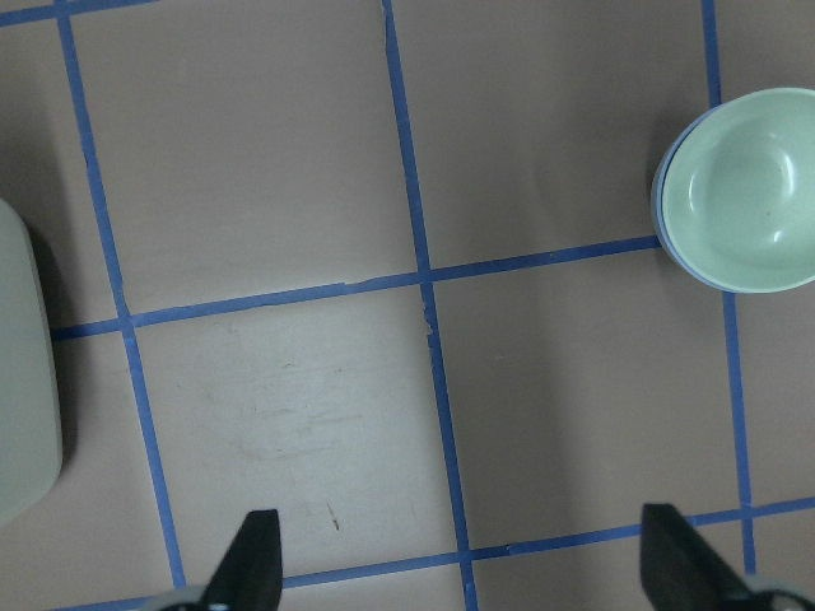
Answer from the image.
Operator: What movement along the gripper's own three axes takes its tips to the stacked bowls near column 745, row 191 in cm?
Robot: 23.9 cm right, 11.2 cm up and 30.3 cm forward.
